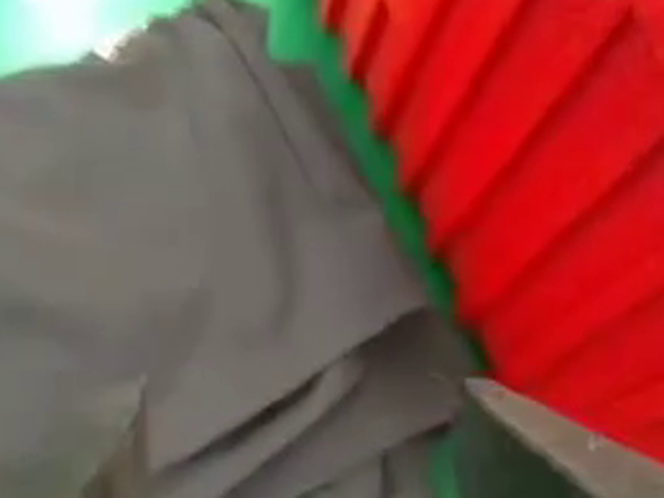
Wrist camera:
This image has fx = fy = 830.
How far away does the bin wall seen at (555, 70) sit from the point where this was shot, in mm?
Its depth is about 238 millimeters.
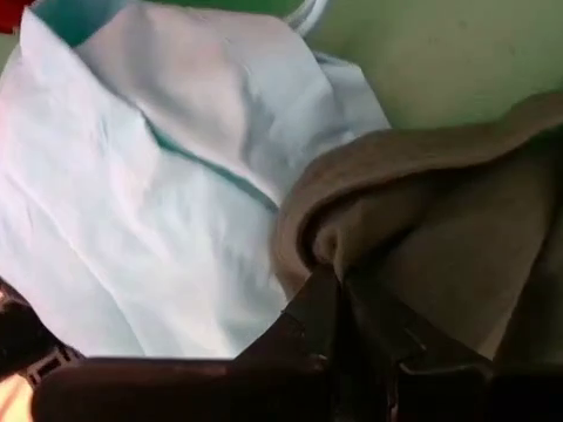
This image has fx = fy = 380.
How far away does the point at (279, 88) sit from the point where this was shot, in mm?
Its depth is about 142 millimeters.
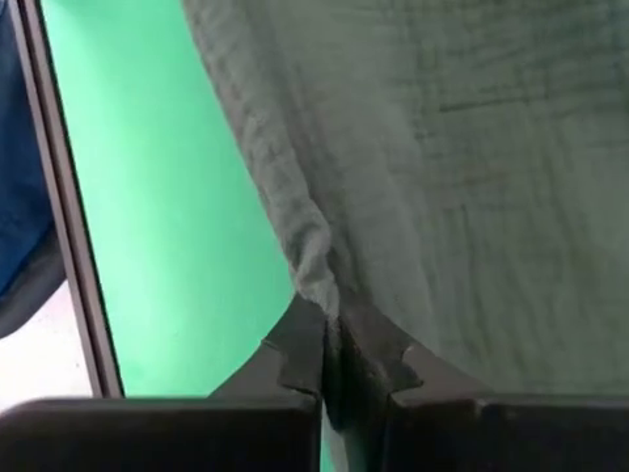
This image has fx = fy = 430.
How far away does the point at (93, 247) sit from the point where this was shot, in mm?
Its depth is about 237 millimeters.
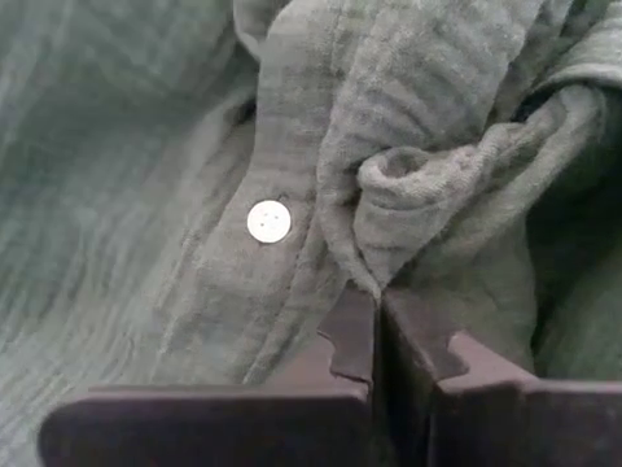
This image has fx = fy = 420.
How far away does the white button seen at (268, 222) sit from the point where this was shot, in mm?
Its depth is about 109 millimeters.
